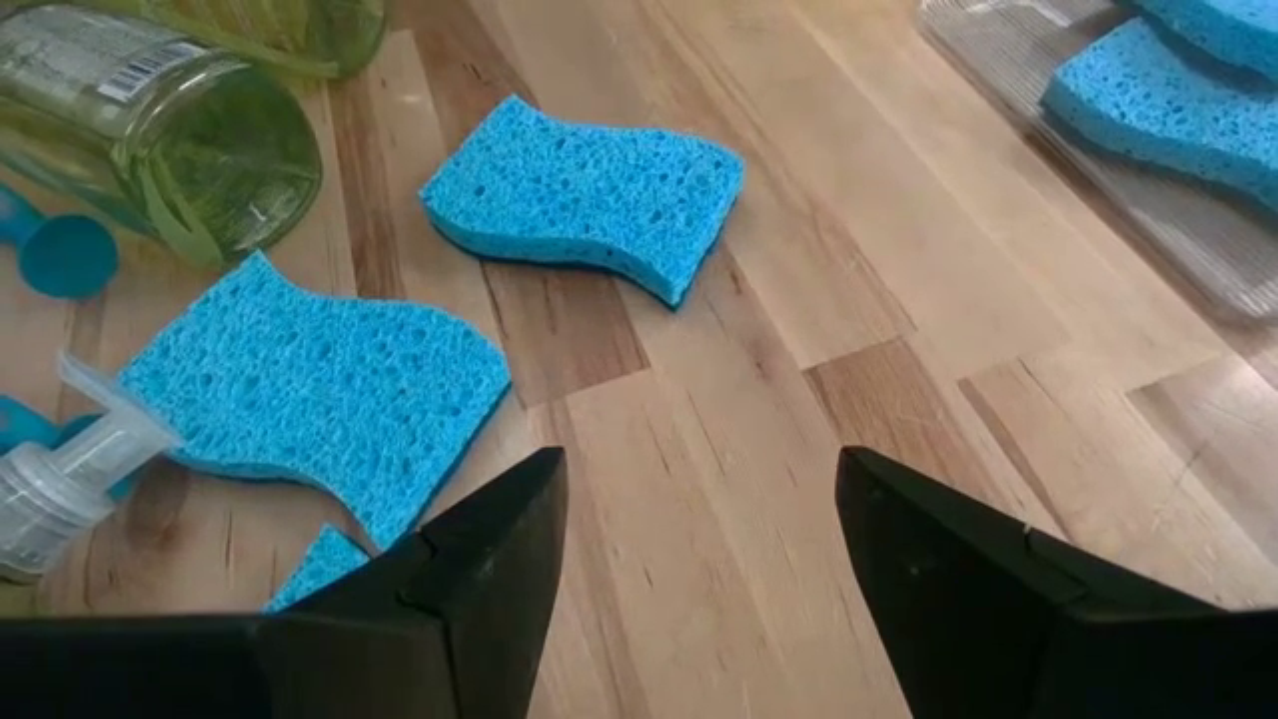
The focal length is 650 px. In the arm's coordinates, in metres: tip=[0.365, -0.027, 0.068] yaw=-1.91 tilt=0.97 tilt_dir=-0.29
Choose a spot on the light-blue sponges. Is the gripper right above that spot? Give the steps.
Light-blue sponges: pixel (300, 390)
Where the gripper would land: (715, 595)
Error right in the image ~ -0.120 m
Error up in the image ~ 0.055 m
Image right, in the arm's axes = (cos(yaw), sin(yaw)) = (cos(-1.91), sin(-1.91)) = (-0.333, -0.943)
Image up, in the arm's axes = (-sin(yaw), cos(yaw)) = (0.943, -0.333)
Move = error right * image right + error up * image up = -0.120 * (-0.333, -0.943) + 0.055 * (0.943, -0.333) = (0.092, 0.095) m
Goal = tip + move = (0.365, -0.027) + (0.092, 0.095) = (0.457, 0.068) m
Length of the move = sqrt(0.092**2 + 0.095**2) = 0.132 m
Lined up (within 0.02 m)? 0.132 >= 0.02, so no
